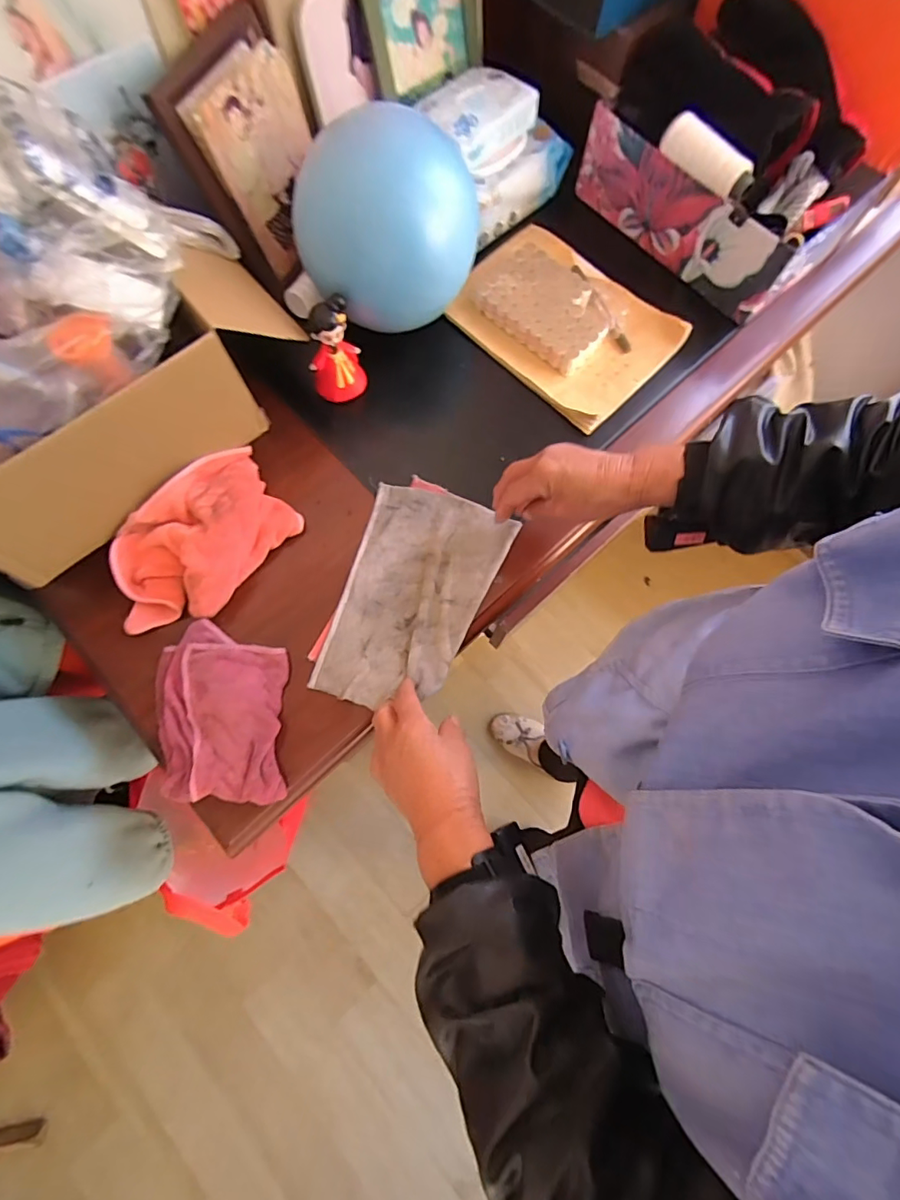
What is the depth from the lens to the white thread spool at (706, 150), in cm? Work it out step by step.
Edge pixels: (668, 126), (745, 189)
Physical span across the view ≈ 11.0 cm
Span in the image = √((745 − 668)² + (189 − 126)²) = 99 px
Focal length ≈ 510 px
Depth = focal length × physical span ÷ span in the image = 510 × 11.0 ÷ 99 = 56.7 cm
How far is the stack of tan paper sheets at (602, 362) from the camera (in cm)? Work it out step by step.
Edge pixels: (484, 258), (641, 388)
Physical span across the view ≈ 24.7 cm
Span in the image = √((641 − 484)² + (388 − 258)²) = 204 px
Depth = focal length × physical span ÷ span in the image = 510 × 24.7 ÷ 204 = 61.8 cm
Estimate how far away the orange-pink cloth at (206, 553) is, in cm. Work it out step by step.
Edge pixels: (124, 631), (271, 496)
Physical span across the view ≈ 20.1 cm
Span in the image = √((271 − 124)² + (631 − 496)²) = 200 px
Depth = focal length × physical span ÷ span in the image = 510 × 20.1 ÷ 200 = 51.3 cm
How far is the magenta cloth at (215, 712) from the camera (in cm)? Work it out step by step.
Edge pixels: (202, 619), (201, 800)
Physical span across the view ≈ 17.0 cm
Span in the image = √((202 − 201)² + (800 − 619)²) = 181 px
Depth = focal length × physical span ÷ span in the image = 510 × 17.0 ÷ 181 = 47.9 cm
